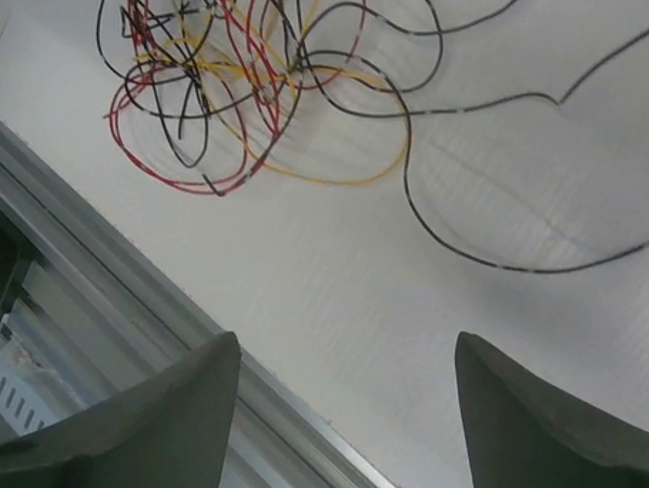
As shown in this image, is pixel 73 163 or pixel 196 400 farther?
pixel 73 163

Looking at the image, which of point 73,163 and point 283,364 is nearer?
point 283,364

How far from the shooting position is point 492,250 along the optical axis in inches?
8.99

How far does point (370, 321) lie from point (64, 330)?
20.4 centimetres

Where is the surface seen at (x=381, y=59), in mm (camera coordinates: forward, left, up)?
(249, -26, 81)

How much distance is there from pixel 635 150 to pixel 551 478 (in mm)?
167

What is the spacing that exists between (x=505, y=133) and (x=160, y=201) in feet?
0.60

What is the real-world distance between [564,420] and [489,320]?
14.8cm

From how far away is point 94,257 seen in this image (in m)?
0.33

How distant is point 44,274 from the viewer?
13.95 inches

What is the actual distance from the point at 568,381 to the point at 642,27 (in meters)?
0.14

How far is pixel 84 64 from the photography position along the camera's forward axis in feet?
1.08

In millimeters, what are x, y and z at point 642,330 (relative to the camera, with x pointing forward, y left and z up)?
(203, -122, -33)

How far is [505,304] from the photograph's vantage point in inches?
8.89

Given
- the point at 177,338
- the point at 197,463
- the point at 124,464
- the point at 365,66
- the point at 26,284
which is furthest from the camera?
the point at 26,284

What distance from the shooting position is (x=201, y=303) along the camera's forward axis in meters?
0.30

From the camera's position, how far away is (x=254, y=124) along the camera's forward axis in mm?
279

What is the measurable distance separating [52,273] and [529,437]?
13.09 inches

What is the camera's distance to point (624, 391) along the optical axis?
20.6cm

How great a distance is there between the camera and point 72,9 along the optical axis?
33.3 centimetres

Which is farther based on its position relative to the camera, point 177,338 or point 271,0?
point 177,338

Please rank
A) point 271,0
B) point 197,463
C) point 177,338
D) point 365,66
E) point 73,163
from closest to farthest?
point 197,463, point 365,66, point 271,0, point 177,338, point 73,163

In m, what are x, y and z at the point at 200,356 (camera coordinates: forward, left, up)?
(0.124, 0.027, -0.025)
